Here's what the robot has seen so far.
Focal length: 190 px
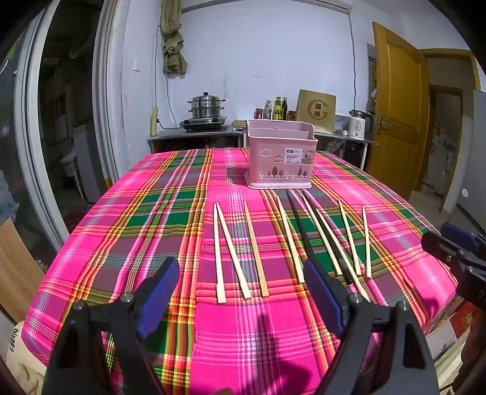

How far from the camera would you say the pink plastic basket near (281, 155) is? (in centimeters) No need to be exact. ~36 cm
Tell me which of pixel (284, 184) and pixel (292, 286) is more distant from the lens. Pixel (284, 184)
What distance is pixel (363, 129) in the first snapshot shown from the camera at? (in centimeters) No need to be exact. ~114 cm
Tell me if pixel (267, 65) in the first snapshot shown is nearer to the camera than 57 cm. No
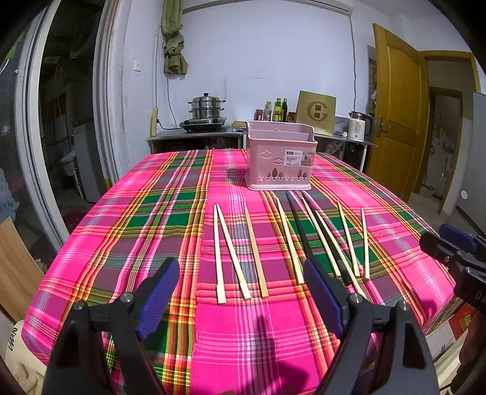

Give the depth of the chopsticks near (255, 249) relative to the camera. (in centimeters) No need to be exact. ~24 cm
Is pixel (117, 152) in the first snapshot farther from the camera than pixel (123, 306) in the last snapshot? Yes
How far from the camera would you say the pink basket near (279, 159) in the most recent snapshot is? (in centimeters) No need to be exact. ~37 cm
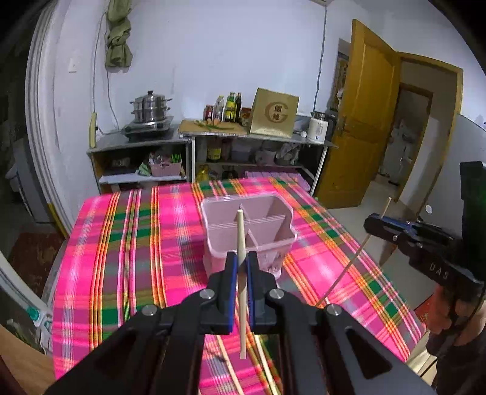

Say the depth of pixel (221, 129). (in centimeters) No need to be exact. ~112 cm
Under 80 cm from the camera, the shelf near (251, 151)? No
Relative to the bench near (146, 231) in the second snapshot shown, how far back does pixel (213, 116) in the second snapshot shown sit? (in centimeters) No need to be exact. ~108 cm
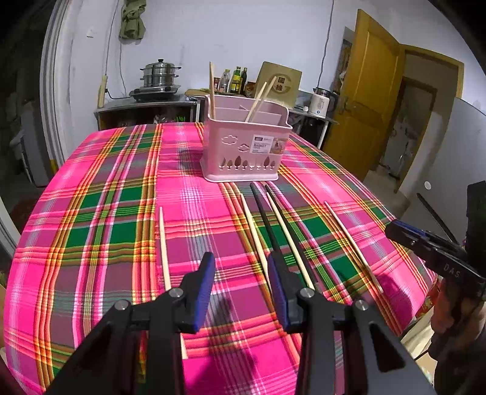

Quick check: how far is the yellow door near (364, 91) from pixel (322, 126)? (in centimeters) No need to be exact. ~62 cm
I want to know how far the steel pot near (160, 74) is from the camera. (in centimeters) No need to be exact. ~96 cm
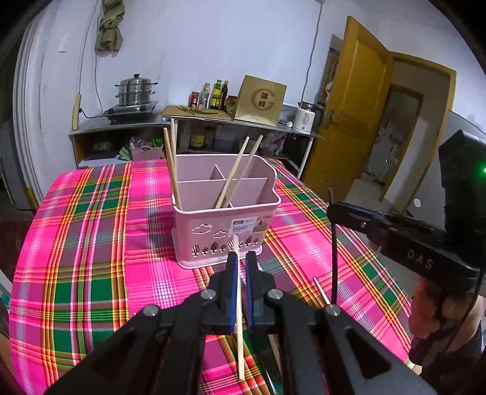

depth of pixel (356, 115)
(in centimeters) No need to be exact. ~135 cm
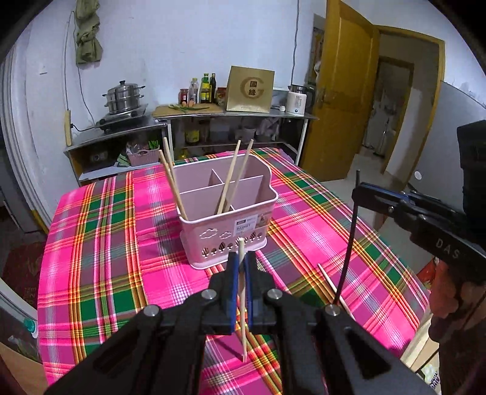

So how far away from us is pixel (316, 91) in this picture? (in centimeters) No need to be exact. ~120 cm
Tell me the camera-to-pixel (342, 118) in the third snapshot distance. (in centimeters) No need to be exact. ~124 cm
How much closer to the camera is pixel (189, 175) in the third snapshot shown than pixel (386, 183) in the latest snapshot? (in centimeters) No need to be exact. 93 cm
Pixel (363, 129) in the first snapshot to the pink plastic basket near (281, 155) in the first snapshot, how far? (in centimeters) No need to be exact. ~130 cm
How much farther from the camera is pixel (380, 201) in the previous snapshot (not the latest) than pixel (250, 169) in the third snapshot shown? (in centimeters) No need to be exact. 84 cm
